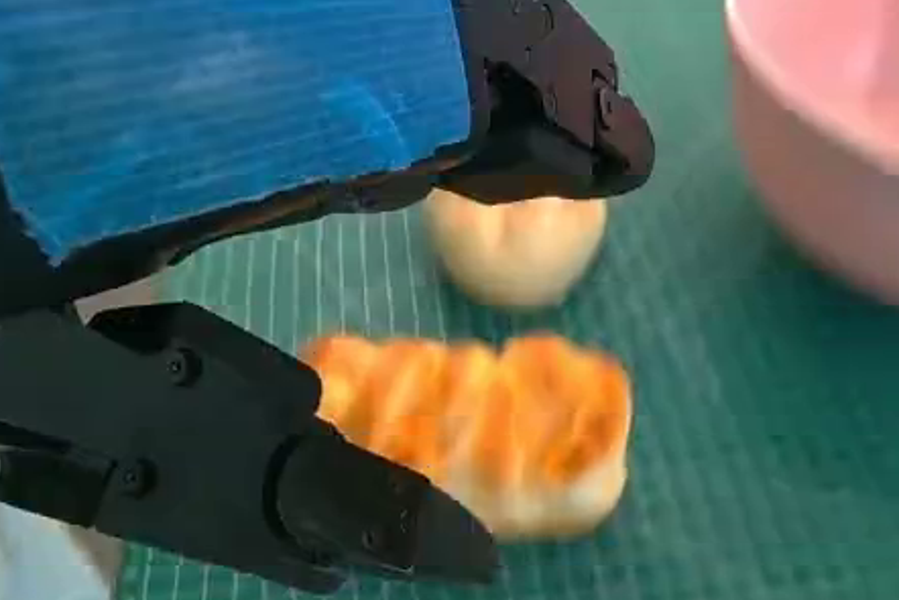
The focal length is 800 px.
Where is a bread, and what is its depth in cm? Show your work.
Location: (517, 257)
Endpoints: (434, 247), (592, 256)
Span in the image = sqrt((592 - 434)^2 + (256 - 247)^2) = 158 px
Real span: about 6.0 cm
Distance from the camera = focal length * real span / span in the image = 800 * 6.0 / 158 = 30.4 cm
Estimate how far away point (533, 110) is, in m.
0.10
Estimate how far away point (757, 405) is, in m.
0.28
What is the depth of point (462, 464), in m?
0.23
